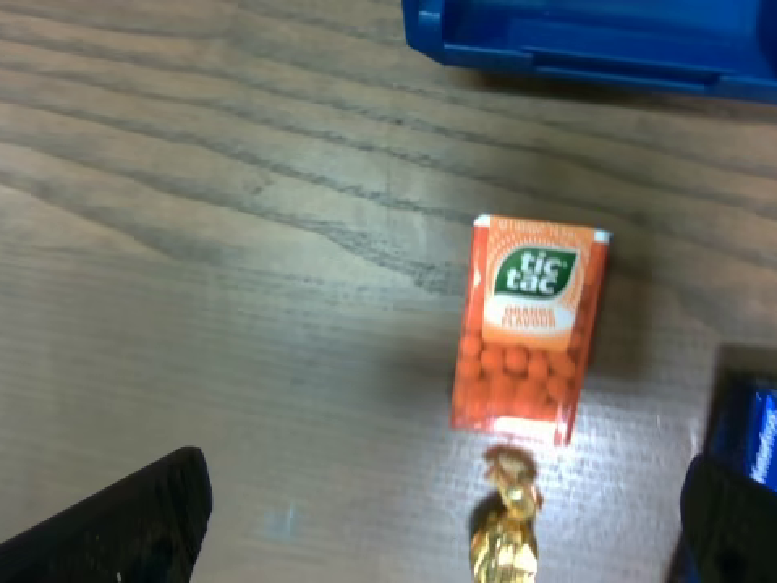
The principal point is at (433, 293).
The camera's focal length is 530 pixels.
Determine where the gold-wrapped sweet lies with respect to the gripper's fingertips, reporting x, y, z in centimeters with camera axes x forward, y right, z down. -> (6.4, 2.1, 4.2)
